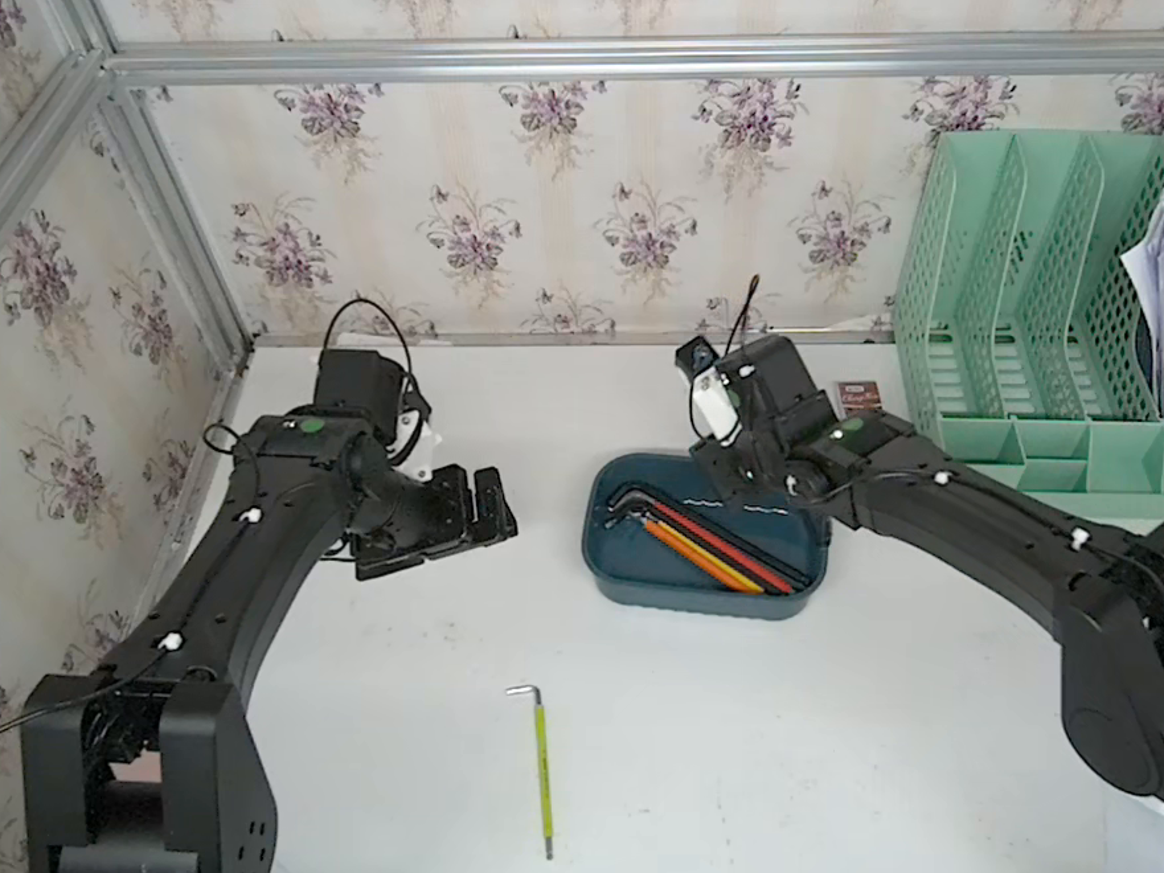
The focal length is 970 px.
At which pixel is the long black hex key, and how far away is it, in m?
(631, 486), 1.049 m
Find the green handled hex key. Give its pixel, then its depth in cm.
(546, 783), 86.9 cm
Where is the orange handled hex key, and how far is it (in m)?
(703, 564), 1.007 m
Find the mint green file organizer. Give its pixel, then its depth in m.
(1077, 316), 1.248 m
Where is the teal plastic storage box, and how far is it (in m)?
(635, 569), 1.062 m
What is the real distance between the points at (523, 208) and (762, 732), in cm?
64.3
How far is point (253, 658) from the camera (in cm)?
51.3
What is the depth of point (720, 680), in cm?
92.7
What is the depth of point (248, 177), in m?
1.086
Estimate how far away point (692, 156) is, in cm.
109.0
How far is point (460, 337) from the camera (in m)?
1.250
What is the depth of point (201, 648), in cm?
47.3
